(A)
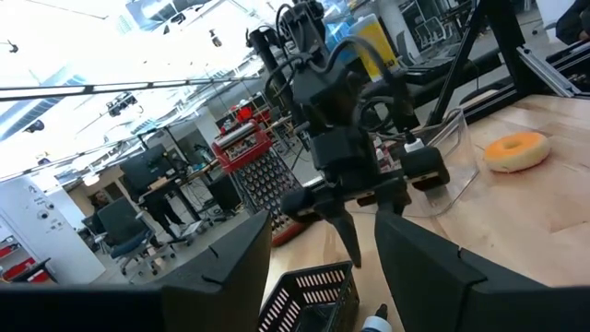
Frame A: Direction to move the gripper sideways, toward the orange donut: right.
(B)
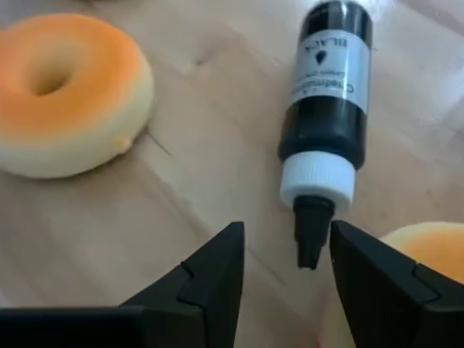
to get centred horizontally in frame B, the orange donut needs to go right.
